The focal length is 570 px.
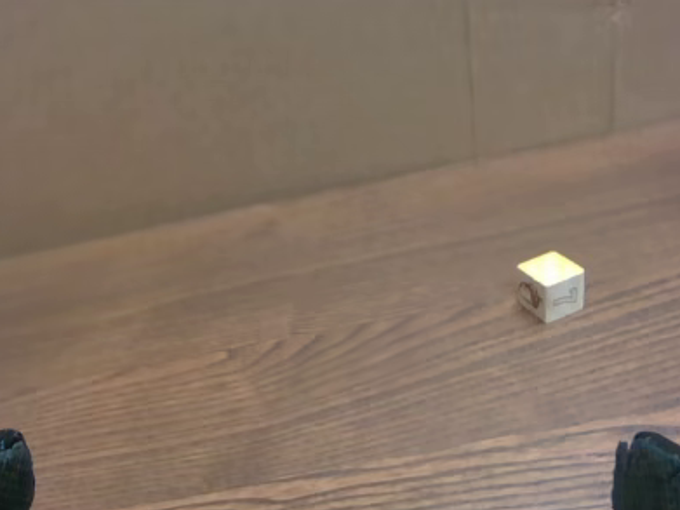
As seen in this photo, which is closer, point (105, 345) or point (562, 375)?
point (562, 375)

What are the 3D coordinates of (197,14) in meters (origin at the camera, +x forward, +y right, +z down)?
(0.545, -0.139, -0.233)

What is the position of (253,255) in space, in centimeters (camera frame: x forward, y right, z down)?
(52.5, -8.1, 0.0)

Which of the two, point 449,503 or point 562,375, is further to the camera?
point 562,375

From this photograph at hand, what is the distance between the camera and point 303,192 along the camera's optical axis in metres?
0.637

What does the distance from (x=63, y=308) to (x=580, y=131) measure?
0.554 meters

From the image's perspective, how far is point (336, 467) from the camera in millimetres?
299

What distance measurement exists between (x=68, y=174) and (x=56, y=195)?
3.1 cm

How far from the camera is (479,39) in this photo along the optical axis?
22.34 inches

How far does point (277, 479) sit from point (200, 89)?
41.9cm

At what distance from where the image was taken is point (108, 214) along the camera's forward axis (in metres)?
0.642

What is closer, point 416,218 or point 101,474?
point 101,474

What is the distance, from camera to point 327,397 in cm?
34.6

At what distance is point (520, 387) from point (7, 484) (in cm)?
29.6

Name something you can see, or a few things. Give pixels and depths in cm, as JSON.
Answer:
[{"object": "lone yellow cube", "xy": [550, 288], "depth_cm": 35.5}]

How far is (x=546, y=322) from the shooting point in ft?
1.205

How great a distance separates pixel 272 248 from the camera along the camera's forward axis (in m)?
0.531

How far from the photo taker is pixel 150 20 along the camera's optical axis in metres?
0.546
